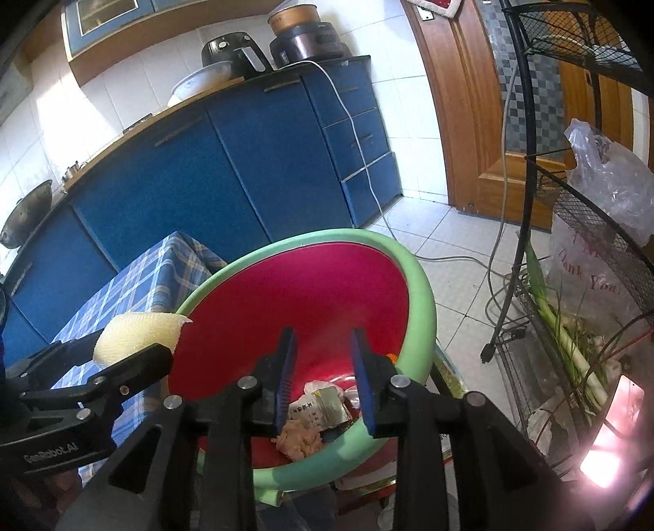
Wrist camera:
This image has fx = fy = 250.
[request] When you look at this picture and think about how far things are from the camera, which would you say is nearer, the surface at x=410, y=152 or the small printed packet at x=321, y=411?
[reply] small printed packet at x=321, y=411
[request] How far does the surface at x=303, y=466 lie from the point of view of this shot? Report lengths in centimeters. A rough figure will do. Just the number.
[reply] 10
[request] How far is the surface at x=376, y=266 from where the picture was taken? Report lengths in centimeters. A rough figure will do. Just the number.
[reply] 23
